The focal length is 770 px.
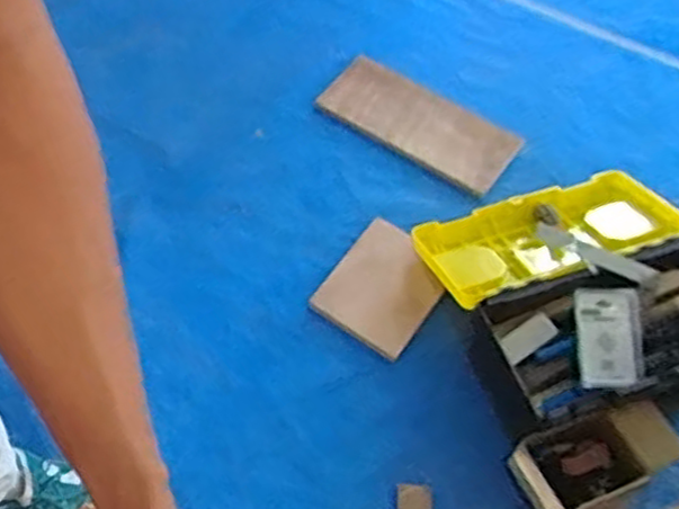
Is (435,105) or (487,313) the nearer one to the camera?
(487,313)

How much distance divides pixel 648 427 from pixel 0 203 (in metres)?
1.08

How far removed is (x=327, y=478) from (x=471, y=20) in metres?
1.08

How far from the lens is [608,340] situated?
48.26 inches

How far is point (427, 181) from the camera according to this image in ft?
4.92

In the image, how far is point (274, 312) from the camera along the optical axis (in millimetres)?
1347

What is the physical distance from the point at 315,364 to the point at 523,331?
33.3 cm

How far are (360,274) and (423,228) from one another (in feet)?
0.48

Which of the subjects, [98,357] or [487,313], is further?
[487,313]

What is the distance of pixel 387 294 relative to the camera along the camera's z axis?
4.401ft

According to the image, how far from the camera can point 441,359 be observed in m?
1.27

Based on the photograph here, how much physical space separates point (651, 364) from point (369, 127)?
0.66 metres

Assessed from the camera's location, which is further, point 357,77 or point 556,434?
point 357,77

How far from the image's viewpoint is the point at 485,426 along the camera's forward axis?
123.8cm

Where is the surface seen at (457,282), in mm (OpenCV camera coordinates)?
(190, 45, 1305)

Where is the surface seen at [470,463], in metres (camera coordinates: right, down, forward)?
(0.197, 0.321, 1.231)

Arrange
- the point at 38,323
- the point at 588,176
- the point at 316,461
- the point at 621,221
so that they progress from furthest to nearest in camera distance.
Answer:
the point at 621,221, the point at 588,176, the point at 316,461, the point at 38,323

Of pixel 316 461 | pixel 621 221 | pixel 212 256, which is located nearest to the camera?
pixel 316 461

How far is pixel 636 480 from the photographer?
3.862 ft

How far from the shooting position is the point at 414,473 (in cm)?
121.5

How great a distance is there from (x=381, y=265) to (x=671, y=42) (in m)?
1.04

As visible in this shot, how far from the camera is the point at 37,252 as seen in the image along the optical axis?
0.988 ft

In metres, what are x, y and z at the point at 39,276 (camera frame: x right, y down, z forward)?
(-0.123, 0.009, 0.305)
